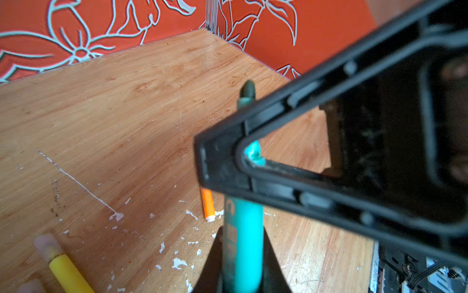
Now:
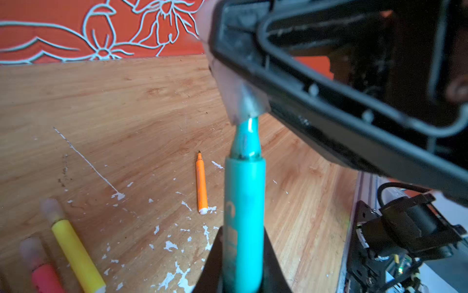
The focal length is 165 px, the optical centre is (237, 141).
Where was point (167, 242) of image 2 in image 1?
[175, 260]
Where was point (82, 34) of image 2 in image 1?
[51, 36]
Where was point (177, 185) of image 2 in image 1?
[179, 193]
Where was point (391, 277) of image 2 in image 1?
[432, 262]
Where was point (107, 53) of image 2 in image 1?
[86, 52]
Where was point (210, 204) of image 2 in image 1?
[217, 209]
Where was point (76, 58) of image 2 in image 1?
[53, 66]
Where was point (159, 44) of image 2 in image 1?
[140, 29]
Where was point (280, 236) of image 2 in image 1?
[300, 231]
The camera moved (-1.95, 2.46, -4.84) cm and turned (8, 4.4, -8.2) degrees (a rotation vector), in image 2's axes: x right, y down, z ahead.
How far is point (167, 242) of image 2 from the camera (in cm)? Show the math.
Same point in image 1: (175, 260)
Lens distortion: small, but non-square pixels can throw off triangulation
Depth ≈ 23.8 cm
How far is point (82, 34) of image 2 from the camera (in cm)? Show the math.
Same point in image 1: (51, 36)
Lens distortion: small, but non-square pixels can throw off triangulation
Depth ≈ 40.8 cm
